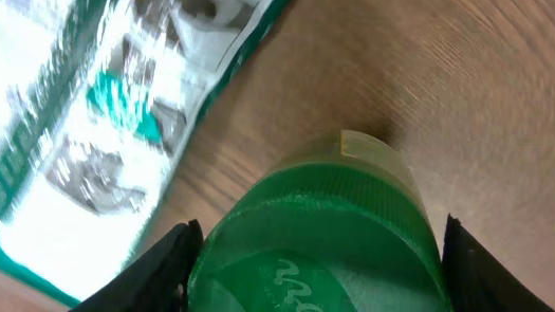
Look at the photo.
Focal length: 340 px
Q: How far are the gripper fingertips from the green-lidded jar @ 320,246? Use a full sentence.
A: The straight-line distance between the gripper tips and the green-lidded jar @ 320,246 is 0.6in.
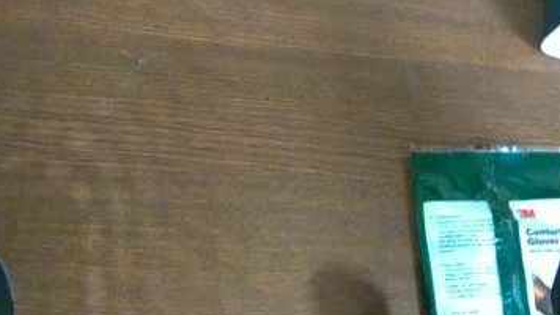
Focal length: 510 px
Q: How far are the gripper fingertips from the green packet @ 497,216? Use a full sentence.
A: The straight-line distance between the gripper tips and the green packet @ 497,216 is 13.9in.
